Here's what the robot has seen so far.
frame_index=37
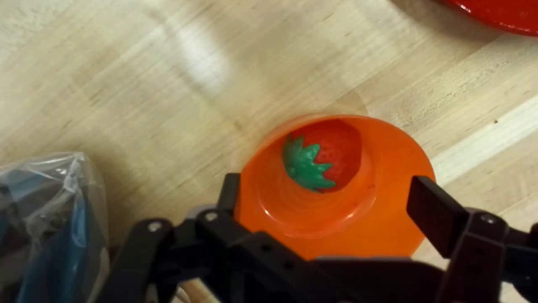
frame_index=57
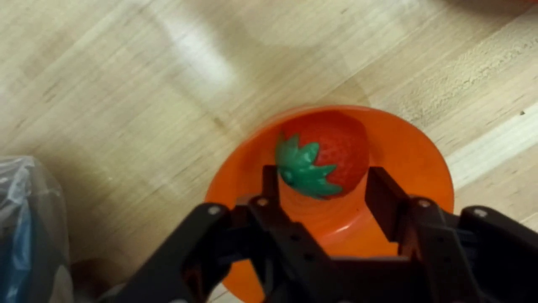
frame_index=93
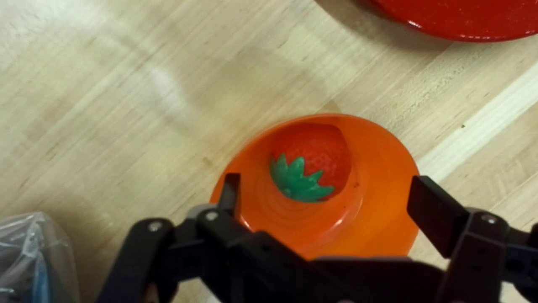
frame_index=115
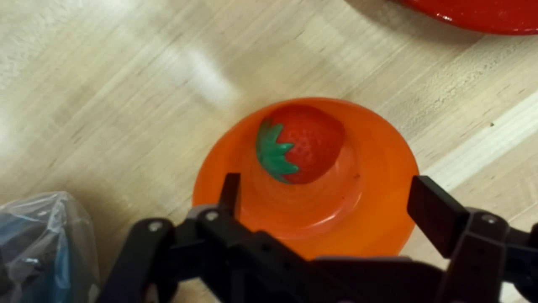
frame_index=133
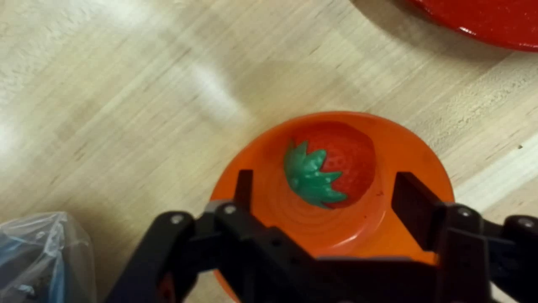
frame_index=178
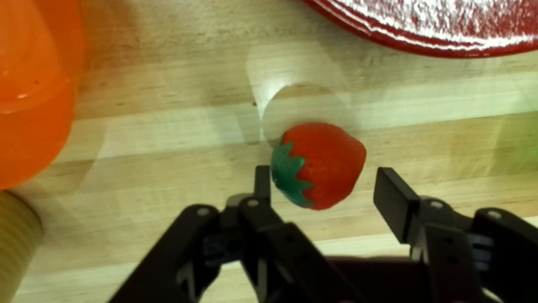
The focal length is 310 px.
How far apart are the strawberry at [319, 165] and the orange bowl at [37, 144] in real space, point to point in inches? 4.8 inches
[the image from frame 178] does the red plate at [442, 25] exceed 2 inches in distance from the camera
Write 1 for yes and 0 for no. 1
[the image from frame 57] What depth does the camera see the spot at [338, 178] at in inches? 5.9 inches
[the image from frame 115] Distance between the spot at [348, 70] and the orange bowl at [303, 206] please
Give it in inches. 3.6 inches
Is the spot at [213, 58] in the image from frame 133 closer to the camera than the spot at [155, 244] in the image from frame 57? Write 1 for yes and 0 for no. 1
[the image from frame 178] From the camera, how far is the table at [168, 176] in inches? 7.4 inches
